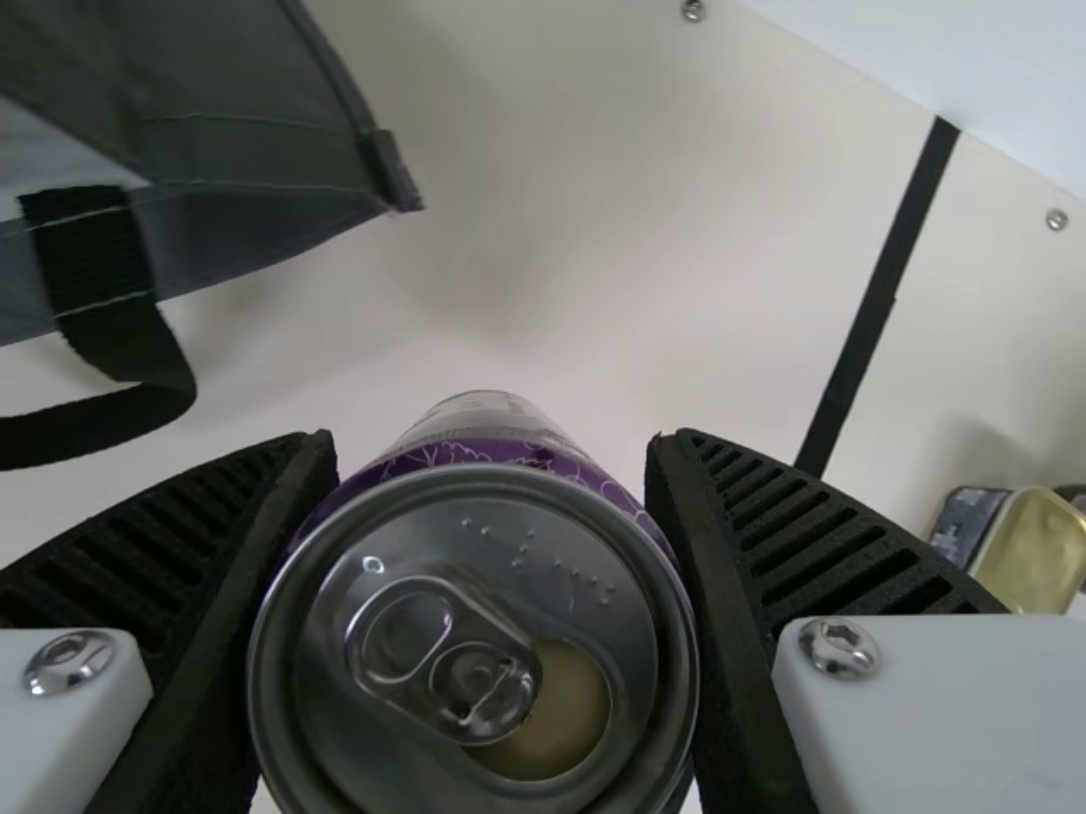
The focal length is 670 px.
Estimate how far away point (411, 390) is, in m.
0.344
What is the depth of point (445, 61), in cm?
35.6
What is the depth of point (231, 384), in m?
0.331
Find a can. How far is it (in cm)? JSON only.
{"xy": [477, 643], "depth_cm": 7.9}
